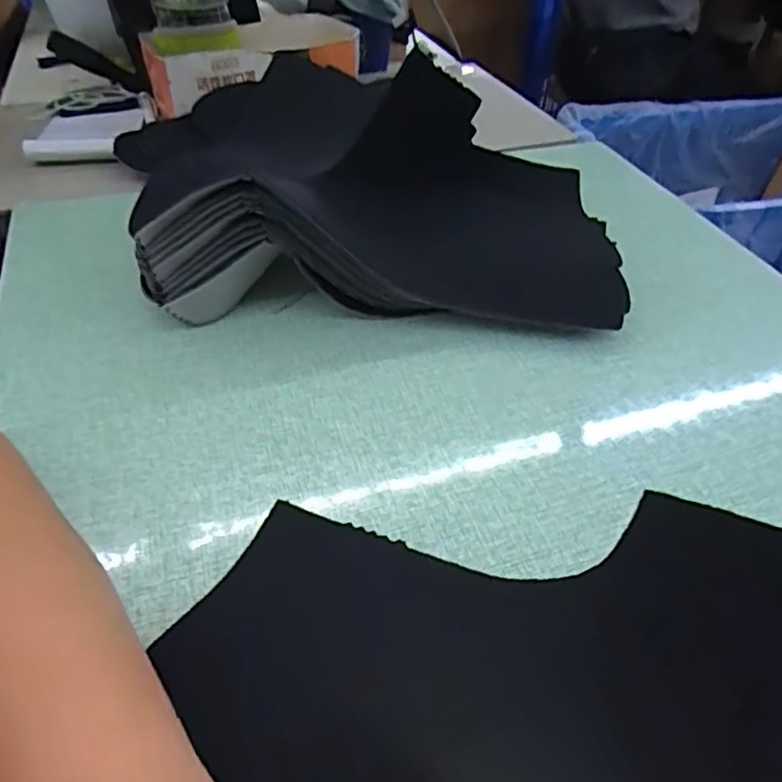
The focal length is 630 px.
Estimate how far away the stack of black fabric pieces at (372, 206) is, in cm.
40.1
